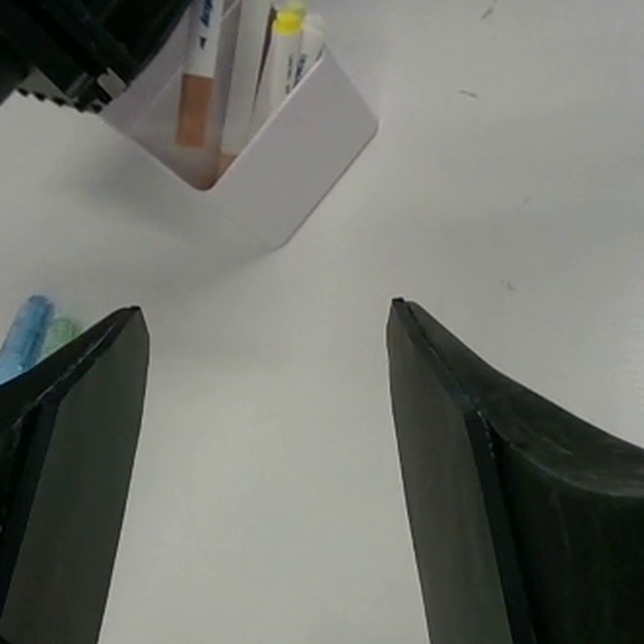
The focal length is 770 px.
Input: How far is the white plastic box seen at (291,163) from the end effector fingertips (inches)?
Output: 9.2 in
